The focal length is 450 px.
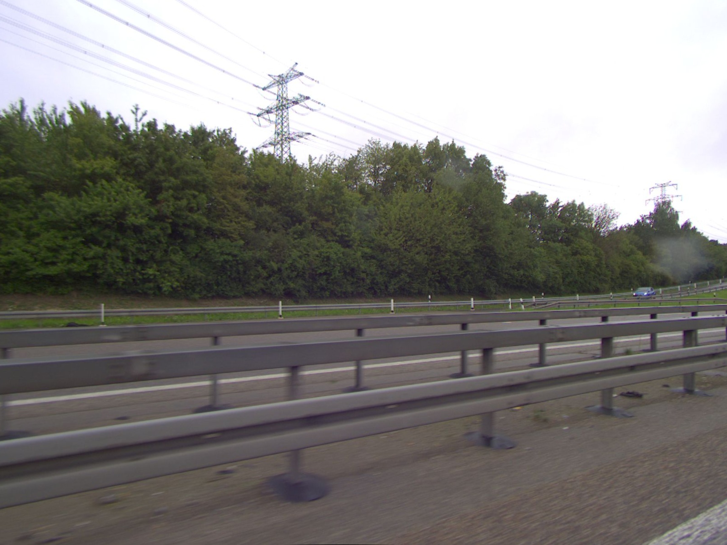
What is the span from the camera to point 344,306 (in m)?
36.4

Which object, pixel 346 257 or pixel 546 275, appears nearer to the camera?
pixel 346 257

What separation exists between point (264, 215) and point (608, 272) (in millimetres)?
59301

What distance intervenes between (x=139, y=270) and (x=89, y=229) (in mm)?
3918

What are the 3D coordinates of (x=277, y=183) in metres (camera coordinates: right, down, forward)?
(-7.48, -7.42, 38.70)

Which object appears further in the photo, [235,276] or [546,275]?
[546,275]

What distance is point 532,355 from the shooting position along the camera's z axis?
30.0ft

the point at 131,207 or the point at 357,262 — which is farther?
the point at 357,262

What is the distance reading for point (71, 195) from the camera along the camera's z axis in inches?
990

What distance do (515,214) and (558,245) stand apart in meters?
12.0

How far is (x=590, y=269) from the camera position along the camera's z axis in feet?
228

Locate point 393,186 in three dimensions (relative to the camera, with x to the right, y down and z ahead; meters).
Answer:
(3.45, -9.58, 52.09)

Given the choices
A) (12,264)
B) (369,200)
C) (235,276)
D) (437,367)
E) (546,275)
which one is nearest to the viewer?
(437,367)

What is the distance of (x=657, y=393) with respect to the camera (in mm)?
6130

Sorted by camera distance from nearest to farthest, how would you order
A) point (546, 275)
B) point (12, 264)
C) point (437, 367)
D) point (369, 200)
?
point (437, 367) < point (12, 264) < point (369, 200) < point (546, 275)

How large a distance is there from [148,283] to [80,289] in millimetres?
3694

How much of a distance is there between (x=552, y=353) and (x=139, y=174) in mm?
28370

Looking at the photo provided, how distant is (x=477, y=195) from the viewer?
157 feet

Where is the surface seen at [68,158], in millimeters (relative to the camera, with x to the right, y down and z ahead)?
(-16745, -6212, 24705)

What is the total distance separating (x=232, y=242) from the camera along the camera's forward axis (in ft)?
102

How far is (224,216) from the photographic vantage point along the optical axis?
31884 millimetres

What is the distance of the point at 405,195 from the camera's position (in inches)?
1700

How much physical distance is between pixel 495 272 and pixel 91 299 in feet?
138
